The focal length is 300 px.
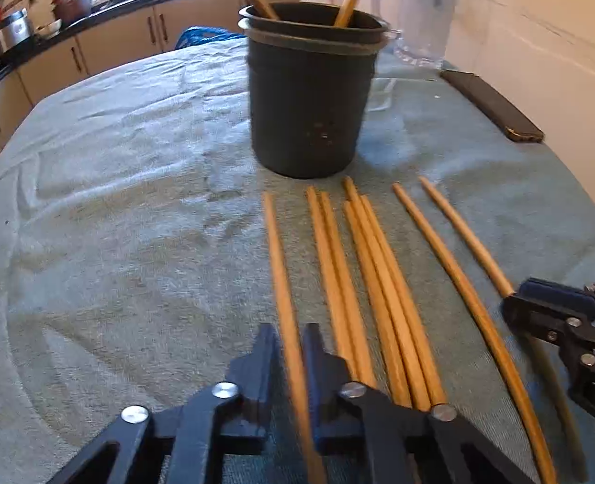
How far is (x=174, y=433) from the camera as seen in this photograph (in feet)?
0.188

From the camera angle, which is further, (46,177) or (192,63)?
(192,63)

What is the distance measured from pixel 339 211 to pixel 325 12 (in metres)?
0.135

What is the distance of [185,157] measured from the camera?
199 millimetres

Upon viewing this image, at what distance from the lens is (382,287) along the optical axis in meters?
0.140

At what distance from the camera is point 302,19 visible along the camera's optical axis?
0.153m

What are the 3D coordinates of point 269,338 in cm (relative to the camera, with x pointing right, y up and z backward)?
(-1.0, -3.6, -10.6)

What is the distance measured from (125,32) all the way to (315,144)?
1.312 metres

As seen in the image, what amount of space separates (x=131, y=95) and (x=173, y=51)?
0.513 ft

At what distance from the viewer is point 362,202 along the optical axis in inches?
6.88

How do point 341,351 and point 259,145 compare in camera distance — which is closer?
point 341,351

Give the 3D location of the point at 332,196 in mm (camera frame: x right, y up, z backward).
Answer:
(22, 28, -180)

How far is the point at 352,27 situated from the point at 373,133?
0.094 meters

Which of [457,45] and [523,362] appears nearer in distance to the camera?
[523,362]

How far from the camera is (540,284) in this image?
0.127 m

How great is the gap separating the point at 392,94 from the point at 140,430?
1.087ft

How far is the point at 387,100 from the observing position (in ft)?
0.868

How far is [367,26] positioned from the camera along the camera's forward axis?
141 mm

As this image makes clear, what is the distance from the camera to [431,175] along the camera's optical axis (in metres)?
0.199

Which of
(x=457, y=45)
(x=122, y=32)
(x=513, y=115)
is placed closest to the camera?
(x=513, y=115)

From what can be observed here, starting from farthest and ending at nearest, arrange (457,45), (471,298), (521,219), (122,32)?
1. (122,32)
2. (457,45)
3. (521,219)
4. (471,298)

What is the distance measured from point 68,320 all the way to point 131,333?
45 mm

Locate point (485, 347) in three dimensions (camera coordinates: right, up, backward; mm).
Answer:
(99, -54, -125)
